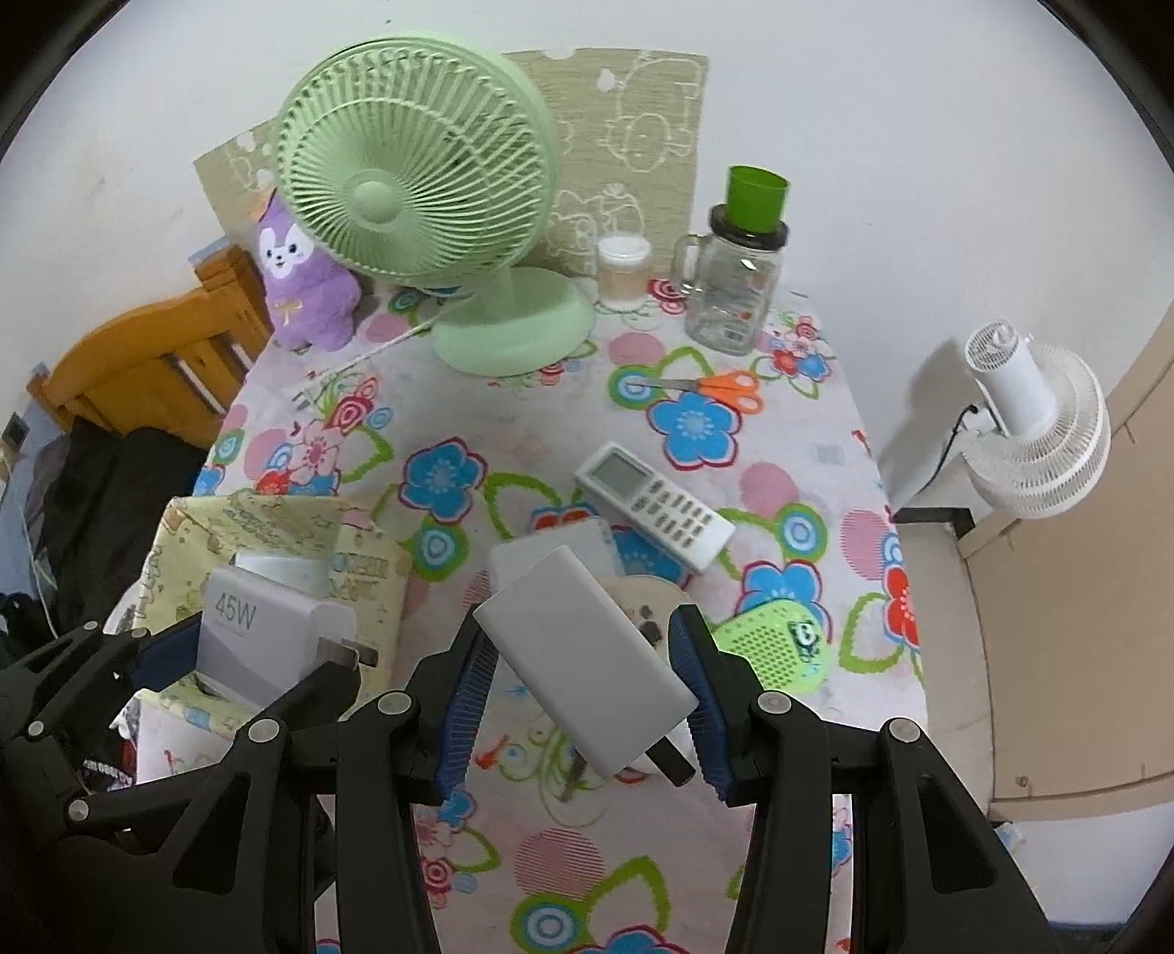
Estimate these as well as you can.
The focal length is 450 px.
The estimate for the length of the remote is 4.7 inches.
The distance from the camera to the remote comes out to 12.7 inches.
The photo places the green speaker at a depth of 11.0 inches.
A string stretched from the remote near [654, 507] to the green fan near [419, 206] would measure 10.2 inches.
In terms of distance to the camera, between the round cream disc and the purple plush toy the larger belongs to the purple plush toy.
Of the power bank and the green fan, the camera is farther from the green fan.
